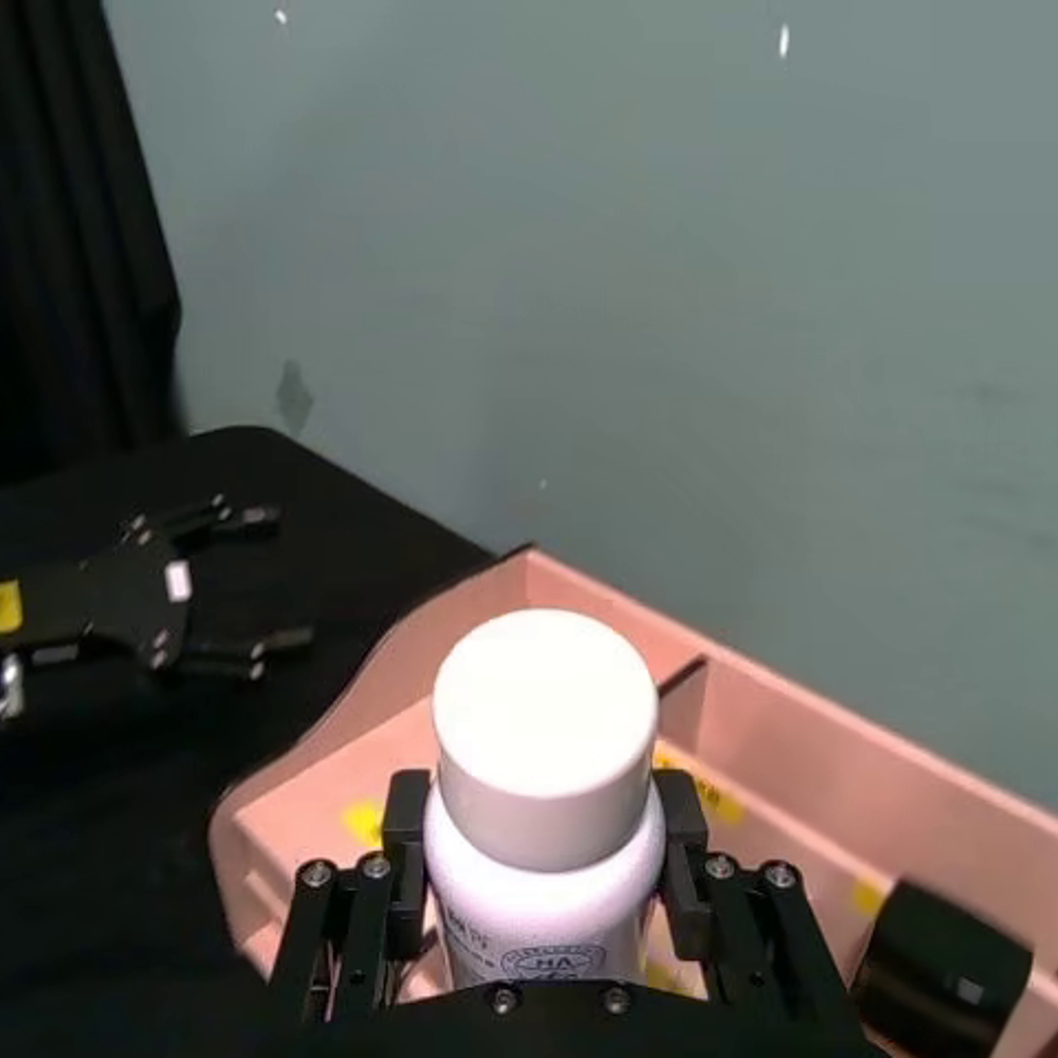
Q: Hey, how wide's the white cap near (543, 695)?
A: Around 3.0 centimetres, I'd say.
